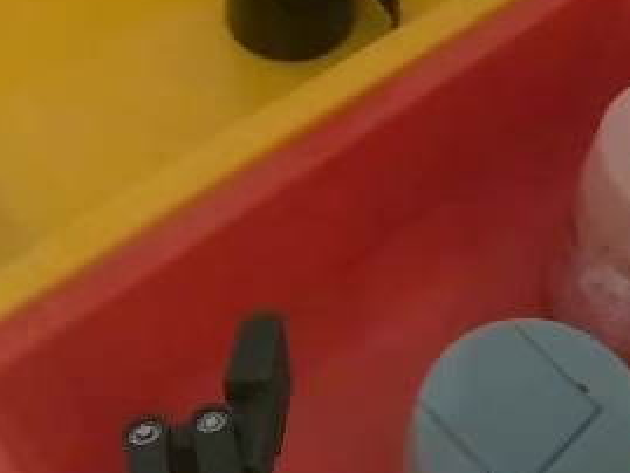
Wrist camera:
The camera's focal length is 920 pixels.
- From this vantage point, how far off is pixel (434, 134)? [cm] Reply in plain English.
- 25.8 cm from the camera.
- What's the camera depth reading for pixel (490, 155)? [cm] Reply in plain English.
- I'd say 29.3 cm.
- Estimate the camera's range to pixel (378, 403). [cm] Reply in plain English.
- Roughly 26.6 cm from the viewpoint.
- Estimate the distance between the camera and pixel (420, 324). [cm] Reply in plain English.
- Maybe 27.6 cm.
- Okay, how far behind pixel (432, 453) does pixel (373, 17) sit? [cm] Reply in plain English.
- Pixel (373, 17) is farther by 15.7 cm.
- How much distance separates the camera from pixel (324, 169)? [cm] Reply in plain English.
- Depth: 23.3 cm.
